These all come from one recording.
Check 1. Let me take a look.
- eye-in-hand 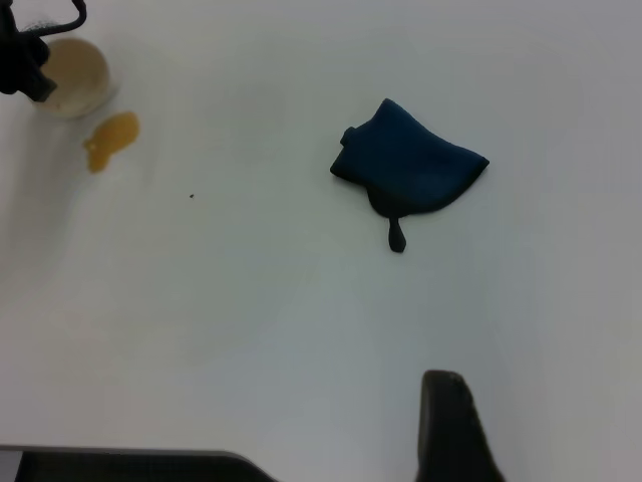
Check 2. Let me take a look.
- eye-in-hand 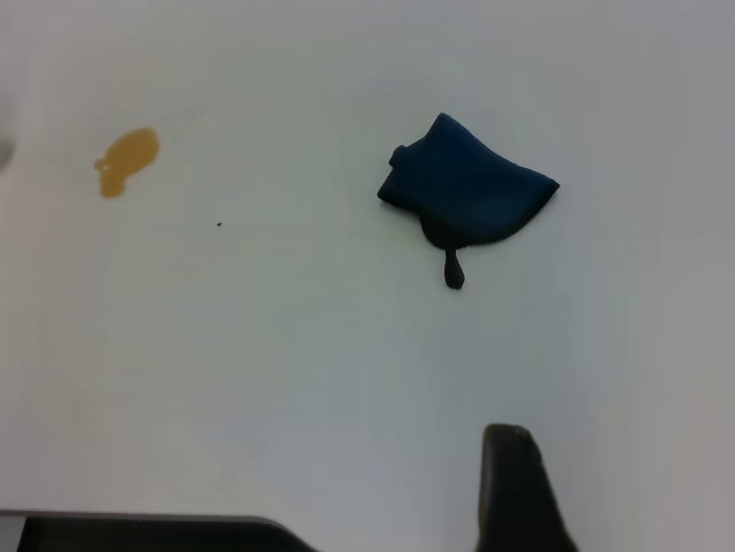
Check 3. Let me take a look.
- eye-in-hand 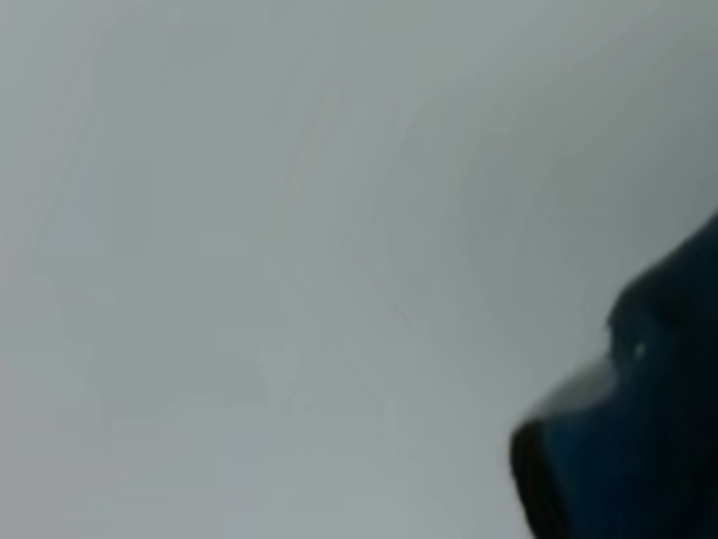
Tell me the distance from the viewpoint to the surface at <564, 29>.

14.5 centimeters.

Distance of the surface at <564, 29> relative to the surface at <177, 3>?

4.0 centimeters.

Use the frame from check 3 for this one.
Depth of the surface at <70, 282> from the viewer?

15.2 centimeters.

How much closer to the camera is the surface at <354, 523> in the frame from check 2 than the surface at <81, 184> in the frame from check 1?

15.5 centimeters.

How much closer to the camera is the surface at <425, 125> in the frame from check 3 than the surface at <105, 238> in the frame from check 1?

43.2 centimeters.

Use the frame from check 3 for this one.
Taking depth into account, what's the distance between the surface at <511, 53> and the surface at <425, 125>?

1.1 centimeters.

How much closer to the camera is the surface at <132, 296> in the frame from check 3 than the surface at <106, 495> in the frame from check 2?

33.2 centimeters.

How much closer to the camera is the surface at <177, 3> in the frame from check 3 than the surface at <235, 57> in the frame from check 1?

54.7 centimeters.

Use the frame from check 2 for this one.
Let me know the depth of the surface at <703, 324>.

51.9 centimeters.

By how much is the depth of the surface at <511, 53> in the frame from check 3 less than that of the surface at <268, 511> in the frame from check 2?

32.4 centimeters.

